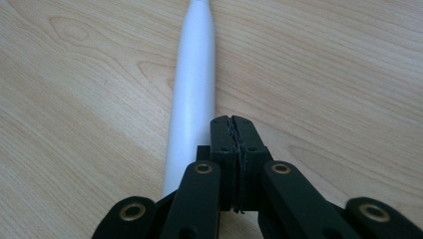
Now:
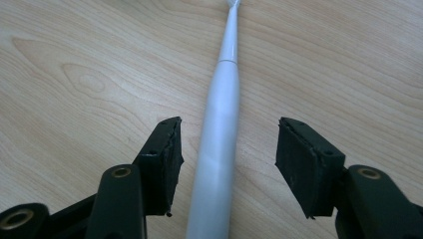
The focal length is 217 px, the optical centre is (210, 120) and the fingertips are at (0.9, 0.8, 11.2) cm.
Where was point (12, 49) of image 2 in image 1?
[6, 5]
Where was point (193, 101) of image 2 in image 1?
[174, 46]
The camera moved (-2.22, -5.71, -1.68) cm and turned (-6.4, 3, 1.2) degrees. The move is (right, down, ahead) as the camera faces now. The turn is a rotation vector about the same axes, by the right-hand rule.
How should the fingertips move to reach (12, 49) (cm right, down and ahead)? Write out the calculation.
Same point in image 1: (6, 5)
Lens distortion: small
Corrected for the turn = (6, 5) rotated by (6.4, -3, -1.2) degrees = (-36, -31)
Shift in y = -31 - 49 = -80 px
Pixels from centre = -31 - 120 = -151 px
Depth = (focal length * move down - pixels from centre * move ahead) / shift = (217 * (-5.71) - (-151) * (-1.68)) / (-80) = (-1239.07 - 253.68) / (-80) = -1492.75 / (-80) = 18.7 cm
Right of the camera = (x - centre x) * depth / focal length = (12 - 210) * 18.7 / 217 = -17.1 cm
Down from the camera = (y - centre y) * depth / focal length = (49 - 120) * 18.7 / 217 = -6.1 cm
From the fingertips = (right, down, depth) - fingertips = (-17.1, -6.1, 18.7) - (0.9, 0.8, 11.2) = (-18.0, -6.9, 7.5) cm
Is that point where the fingertips would close? no
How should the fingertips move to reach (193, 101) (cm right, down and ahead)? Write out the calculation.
Same point in image 1: (174, 46)
Lens distortion: small
Corrected for the turn = (174, 46) rotated by (6.4, -3, -1.2) degrees = (158, 18)
Shift in y = 18 - 101 = -83 px
Pixels from centre = 18 - 120 = -102 px
Depth = (focal length * move down - pixels from centre * move ahead) / shift = (217 * (-5.71) - (-102) * (-1.68)) / (-83) = (-1239.07 - 171.36) / (-83) = -1410.43 / (-83) = 17.0 cm
Right of the camera = (x - centre x) * depth / focal length = (193 - 210) * 17.0 / 217 = -1.3 cm
Down from the camera = (y - centre y) * depth / focal length = (101 - 120) * 17.0 / 217 = -1.5 cm
From the fingertips = (right, down, depth) - fingertips = (-1.3, -1.5, 17.0) - (0.9, 0.8, 11.2) = (-2.2, -2.3, 5.8) cm
Is that point where the fingertips would close? no
